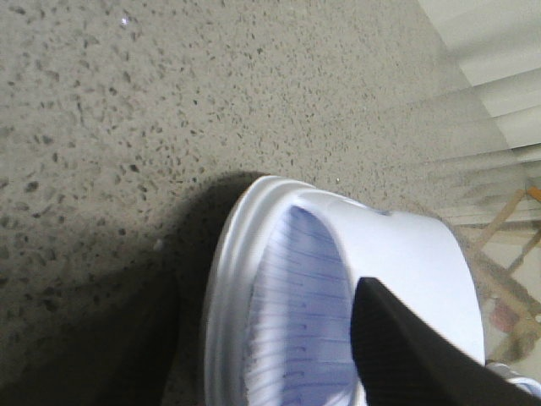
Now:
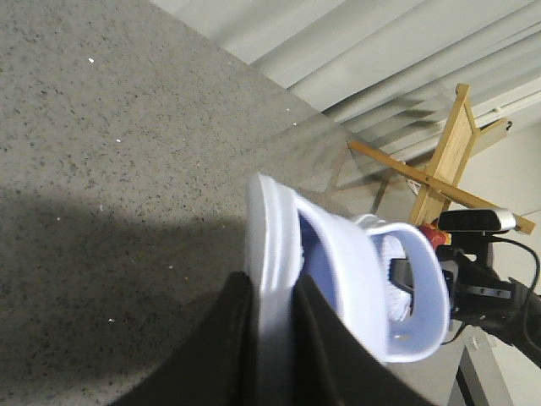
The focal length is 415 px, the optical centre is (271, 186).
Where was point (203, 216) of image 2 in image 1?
hidden
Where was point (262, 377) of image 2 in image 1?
moved
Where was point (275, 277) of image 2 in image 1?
moved
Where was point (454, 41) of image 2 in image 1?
out of view
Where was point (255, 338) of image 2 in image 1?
moved
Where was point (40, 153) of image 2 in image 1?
[361, 157]
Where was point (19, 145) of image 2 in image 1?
[351, 146]
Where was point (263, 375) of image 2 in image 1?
moved
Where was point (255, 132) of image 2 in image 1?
[473, 162]
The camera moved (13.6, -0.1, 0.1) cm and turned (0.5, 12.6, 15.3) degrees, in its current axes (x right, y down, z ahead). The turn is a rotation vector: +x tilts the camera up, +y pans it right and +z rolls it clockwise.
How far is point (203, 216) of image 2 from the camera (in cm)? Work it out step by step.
Same point in image 1: hidden, so can't triangulate
Estimated depth ≈ 38.4 cm
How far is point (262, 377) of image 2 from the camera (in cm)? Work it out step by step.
Same point in image 1: it moved, so can't triangulate
Estimated depth ≈ 9.4 cm
